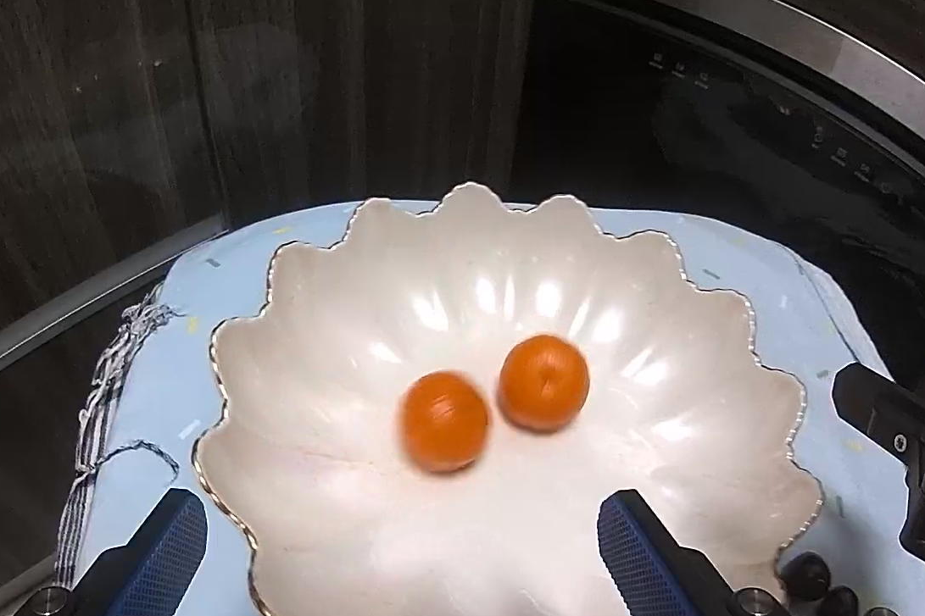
Q: What would you say the width of the orange located at column 542, row 384 is? Use cm. Digits only.
A: 4.6
Q: What is the true 3D distance from the white scalloped bowl located at column 471, row 587 to the orange located at column 542, row 384? Use cm. Digits only.
A: 10.4
Q: Is it the white scalloped bowl located at column 471, row 587 or the orange located at column 542, row 384 that's closer to the camera?
A: white scalloped bowl
